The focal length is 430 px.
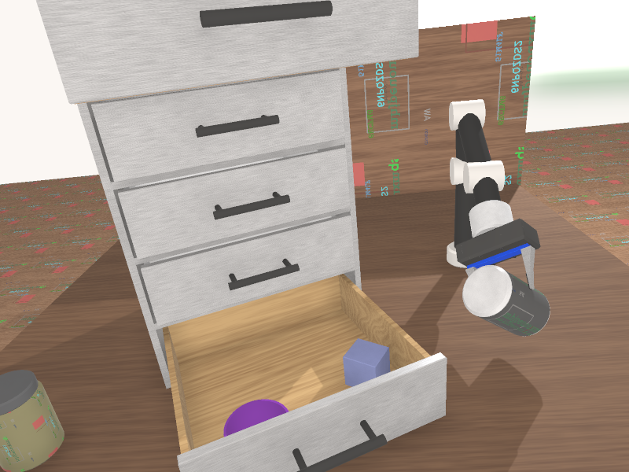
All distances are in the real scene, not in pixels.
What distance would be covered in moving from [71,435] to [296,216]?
1.412ft

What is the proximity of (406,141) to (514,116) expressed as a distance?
0.312 metres

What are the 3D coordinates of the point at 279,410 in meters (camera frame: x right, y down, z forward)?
(-0.045, 0.222, 0.553)

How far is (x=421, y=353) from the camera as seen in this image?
1.779 feet

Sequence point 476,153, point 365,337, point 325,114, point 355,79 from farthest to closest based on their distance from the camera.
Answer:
point 355,79 → point 476,153 → point 365,337 → point 325,114

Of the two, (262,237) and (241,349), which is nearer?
(262,237)

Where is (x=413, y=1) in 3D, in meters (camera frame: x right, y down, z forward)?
(0.091, -0.216, 0.398)

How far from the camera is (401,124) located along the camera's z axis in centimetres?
126.3

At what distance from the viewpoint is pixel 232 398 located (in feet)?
1.991

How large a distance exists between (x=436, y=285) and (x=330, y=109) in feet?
1.394

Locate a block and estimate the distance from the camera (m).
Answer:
(365, 362), 0.573 m

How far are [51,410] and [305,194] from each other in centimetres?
44.0

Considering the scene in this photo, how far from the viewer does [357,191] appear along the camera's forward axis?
134.9cm

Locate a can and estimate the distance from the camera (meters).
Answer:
(505,300), 0.563 meters

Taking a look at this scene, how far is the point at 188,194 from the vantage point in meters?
0.560

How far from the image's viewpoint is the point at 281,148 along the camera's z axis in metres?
0.587

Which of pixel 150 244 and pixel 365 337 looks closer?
pixel 150 244

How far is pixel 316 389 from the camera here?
0.605 meters

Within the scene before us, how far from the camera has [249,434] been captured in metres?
0.434
